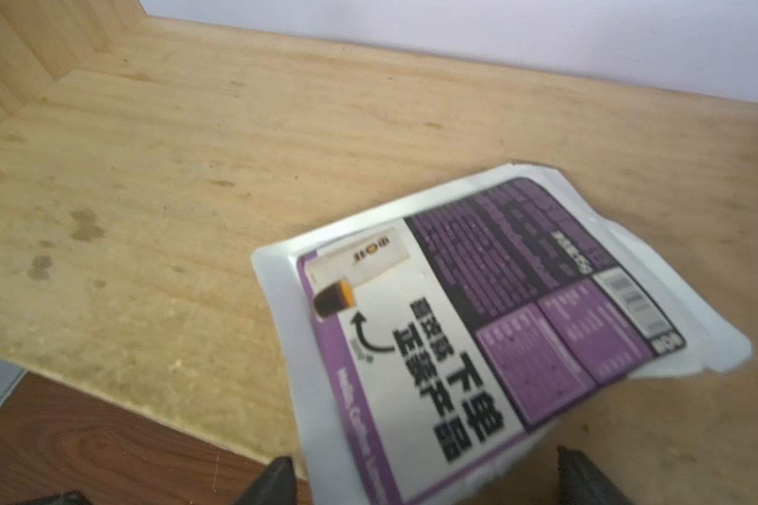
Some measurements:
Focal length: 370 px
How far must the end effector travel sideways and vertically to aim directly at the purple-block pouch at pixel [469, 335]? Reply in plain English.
0.7 inches to the right and 1.0 inches up in the gripper frame.
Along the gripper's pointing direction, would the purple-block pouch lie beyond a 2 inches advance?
no
